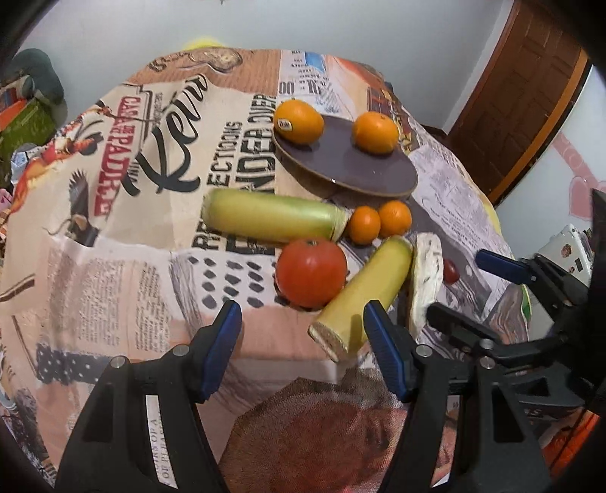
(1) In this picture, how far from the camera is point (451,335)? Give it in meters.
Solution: Around 0.105 meters.
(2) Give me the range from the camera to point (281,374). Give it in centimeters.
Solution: 12.7 centimeters from the camera.
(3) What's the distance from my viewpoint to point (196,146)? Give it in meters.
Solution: About 0.242 meters.
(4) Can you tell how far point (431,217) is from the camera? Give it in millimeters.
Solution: Approximately 266 millimeters.
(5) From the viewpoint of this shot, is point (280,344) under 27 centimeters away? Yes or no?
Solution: yes
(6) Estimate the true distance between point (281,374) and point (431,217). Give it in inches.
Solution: About 10.0 inches, straight-line.
